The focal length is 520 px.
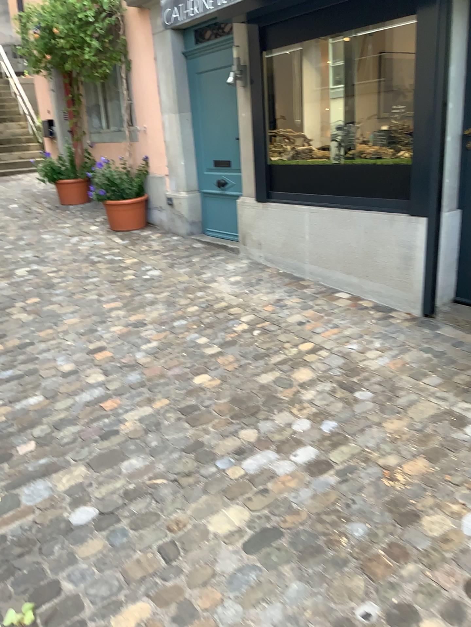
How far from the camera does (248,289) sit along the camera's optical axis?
411cm

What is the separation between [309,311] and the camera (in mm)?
3652

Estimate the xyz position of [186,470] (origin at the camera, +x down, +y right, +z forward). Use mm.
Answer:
(680, -199, 2174)

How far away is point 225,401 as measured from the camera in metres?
2.64

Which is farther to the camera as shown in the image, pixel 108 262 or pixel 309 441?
pixel 108 262

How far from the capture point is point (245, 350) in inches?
124

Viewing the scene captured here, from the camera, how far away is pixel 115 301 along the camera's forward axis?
157 inches

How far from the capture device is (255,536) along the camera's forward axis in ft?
5.99

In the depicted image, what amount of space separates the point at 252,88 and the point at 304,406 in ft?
9.69

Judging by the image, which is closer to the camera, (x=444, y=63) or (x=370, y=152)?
(x=444, y=63)

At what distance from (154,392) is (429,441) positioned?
53.7 inches

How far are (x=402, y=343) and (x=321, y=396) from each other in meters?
0.80

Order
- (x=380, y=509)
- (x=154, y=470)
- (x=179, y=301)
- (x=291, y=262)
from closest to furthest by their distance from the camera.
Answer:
1. (x=380, y=509)
2. (x=154, y=470)
3. (x=179, y=301)
4. (x=291, y=262)

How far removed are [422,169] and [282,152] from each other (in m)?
1.50

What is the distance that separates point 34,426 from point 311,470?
135 centimetres

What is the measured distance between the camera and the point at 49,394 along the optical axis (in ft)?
9.19

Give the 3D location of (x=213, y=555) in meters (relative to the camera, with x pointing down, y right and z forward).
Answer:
(0.84, -0.07, 1.76)

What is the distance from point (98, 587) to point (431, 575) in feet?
3.45

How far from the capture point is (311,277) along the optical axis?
420 centimetres

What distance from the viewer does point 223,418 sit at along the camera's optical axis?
2.50 metres

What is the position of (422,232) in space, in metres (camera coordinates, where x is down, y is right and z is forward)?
(-0.47, 1.18, 3.31)

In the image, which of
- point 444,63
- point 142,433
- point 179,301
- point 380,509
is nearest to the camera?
point 380,509

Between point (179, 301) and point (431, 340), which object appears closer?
point (431, 340)
